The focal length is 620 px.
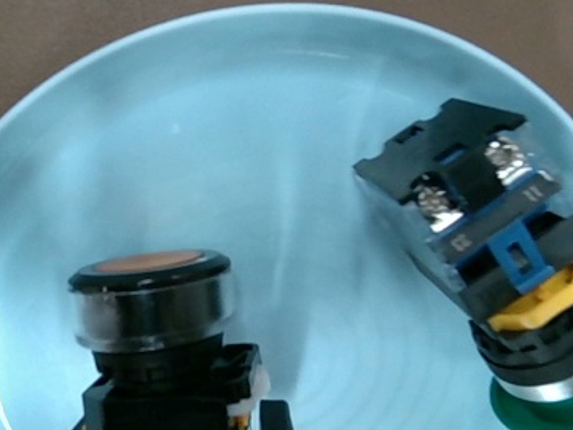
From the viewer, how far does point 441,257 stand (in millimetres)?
130

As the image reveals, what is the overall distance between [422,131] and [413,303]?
2.06 inches

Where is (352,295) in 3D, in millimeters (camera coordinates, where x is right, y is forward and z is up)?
(17, 170, -22)

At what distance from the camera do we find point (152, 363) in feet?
0.42

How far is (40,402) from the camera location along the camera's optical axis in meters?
0.17

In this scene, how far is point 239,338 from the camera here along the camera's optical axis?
16.9 centimetres

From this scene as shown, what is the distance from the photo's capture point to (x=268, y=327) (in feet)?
0.56

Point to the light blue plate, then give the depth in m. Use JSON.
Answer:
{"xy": [31, 226], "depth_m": 0.148}

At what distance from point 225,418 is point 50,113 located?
0.244ft

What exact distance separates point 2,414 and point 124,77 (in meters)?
0.10

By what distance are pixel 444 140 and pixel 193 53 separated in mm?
57

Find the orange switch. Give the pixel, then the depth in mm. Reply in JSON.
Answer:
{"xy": [152, 293], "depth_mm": 124}

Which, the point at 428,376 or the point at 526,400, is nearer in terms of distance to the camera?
the point at 526,400

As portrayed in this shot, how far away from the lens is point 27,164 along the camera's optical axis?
0.455ft

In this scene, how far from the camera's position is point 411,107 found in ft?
0.50

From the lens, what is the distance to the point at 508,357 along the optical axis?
0.15m

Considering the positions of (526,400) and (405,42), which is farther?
(526,400)

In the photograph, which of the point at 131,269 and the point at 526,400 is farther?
the point at 526,400

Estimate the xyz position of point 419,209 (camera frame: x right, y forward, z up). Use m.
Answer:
(0.027, 0.131, 0.001)
